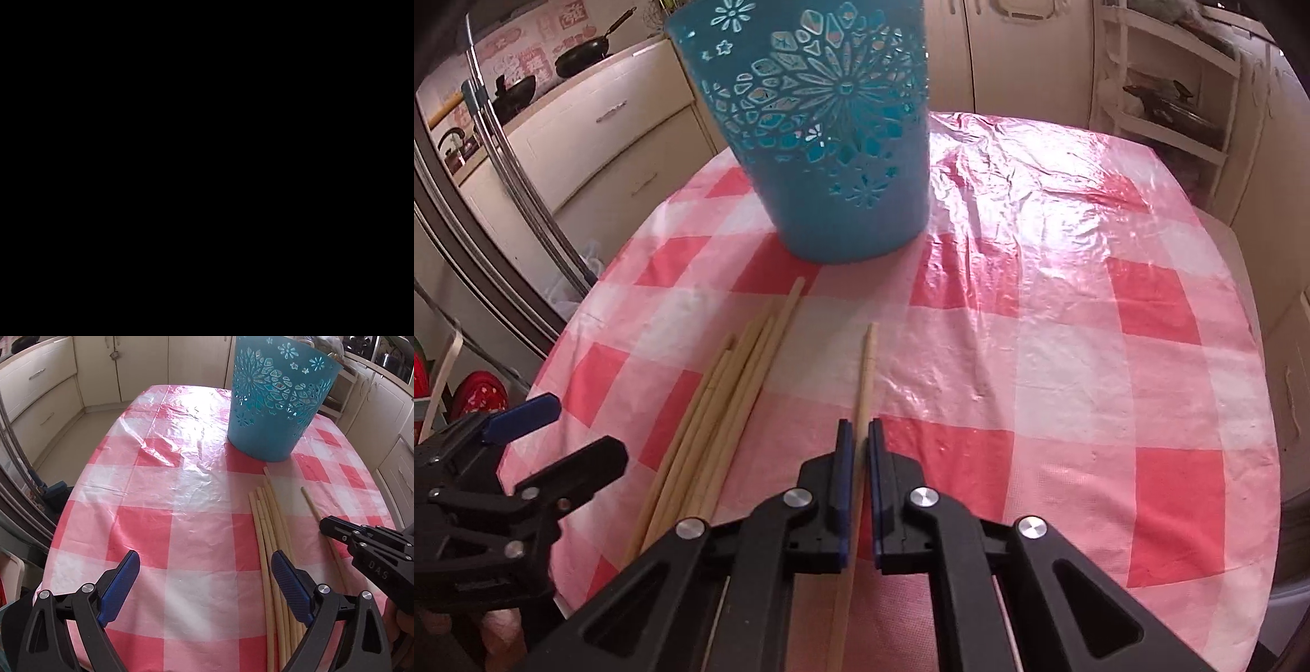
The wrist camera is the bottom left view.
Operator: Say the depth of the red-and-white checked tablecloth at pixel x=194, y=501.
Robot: Approximately 17.0 cm.
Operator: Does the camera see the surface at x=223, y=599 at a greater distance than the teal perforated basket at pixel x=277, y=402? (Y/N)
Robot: N
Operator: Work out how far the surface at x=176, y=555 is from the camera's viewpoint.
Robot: Roughly 13.7 cm.
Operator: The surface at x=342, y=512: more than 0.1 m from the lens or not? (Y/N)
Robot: Y
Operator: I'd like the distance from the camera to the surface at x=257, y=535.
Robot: I'd estimate 15.5 cm.
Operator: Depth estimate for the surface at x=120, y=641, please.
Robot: Its depth is about 8.7 cm.
